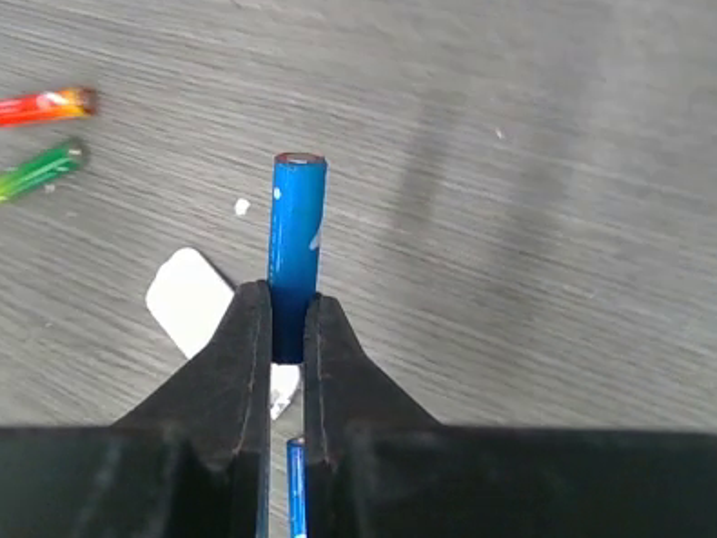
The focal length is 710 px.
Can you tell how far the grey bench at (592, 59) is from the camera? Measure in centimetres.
About 18.2 cm

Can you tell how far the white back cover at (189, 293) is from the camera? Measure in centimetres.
About 22.7 cm

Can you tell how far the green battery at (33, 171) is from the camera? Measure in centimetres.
About 23.8 cm

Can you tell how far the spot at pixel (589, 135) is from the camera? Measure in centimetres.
About 18.4 cm

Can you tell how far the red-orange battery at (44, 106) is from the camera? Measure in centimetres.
About 23.4 cm

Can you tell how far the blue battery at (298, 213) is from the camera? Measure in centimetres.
About 13.6 cm

